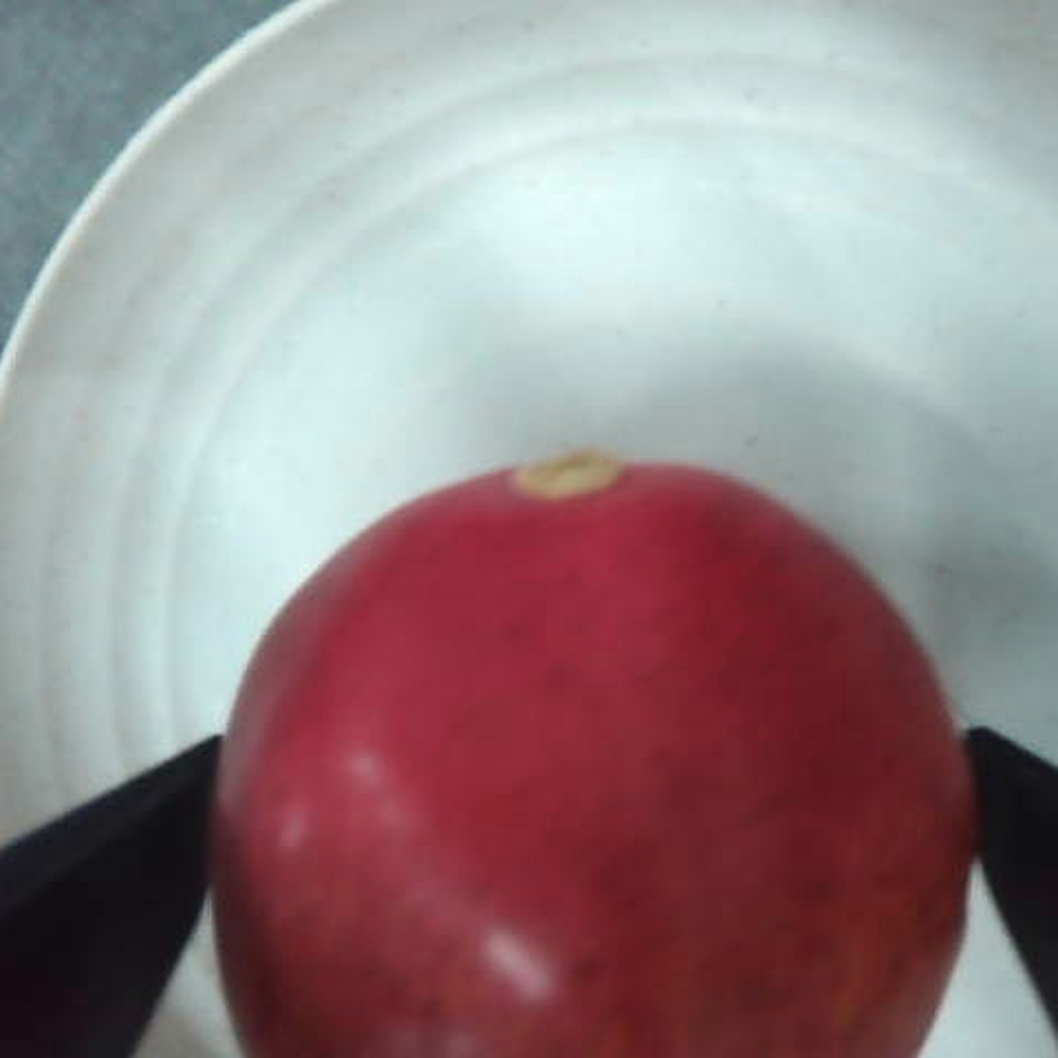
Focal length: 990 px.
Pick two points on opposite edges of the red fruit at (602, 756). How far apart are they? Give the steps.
Physical span ~ 6.9 cm
Edge pixels: (223, 756), (962, 756)
Span in the image = 962 - 223 = 739 px
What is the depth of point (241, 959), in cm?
8.4
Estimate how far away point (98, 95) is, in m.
0.16
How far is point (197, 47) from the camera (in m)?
0.15
